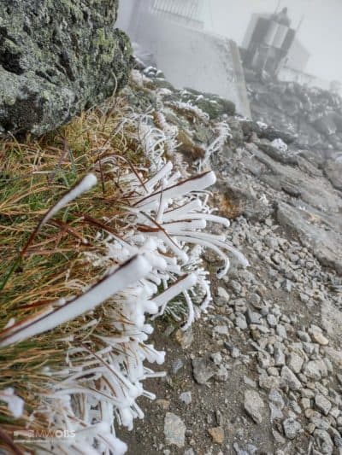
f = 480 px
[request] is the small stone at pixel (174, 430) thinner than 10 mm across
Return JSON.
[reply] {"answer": false}
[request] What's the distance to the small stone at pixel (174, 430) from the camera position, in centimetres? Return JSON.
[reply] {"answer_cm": 53.3}
